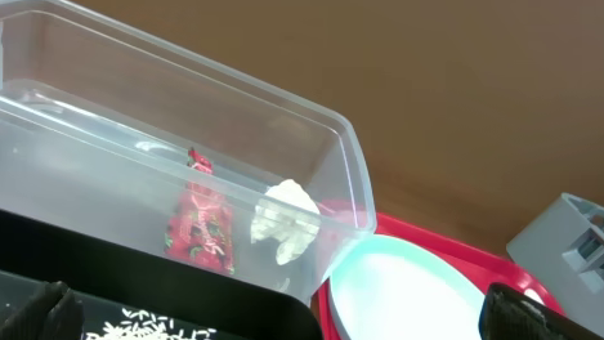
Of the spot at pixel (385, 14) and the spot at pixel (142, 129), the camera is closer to the spot at pixel (142, 129).
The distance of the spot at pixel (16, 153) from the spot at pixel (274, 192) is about 19.0 centimeters.
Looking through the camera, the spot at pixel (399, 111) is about 62.7 centimeters away.
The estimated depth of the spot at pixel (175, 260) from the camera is 25.8 centimeters.
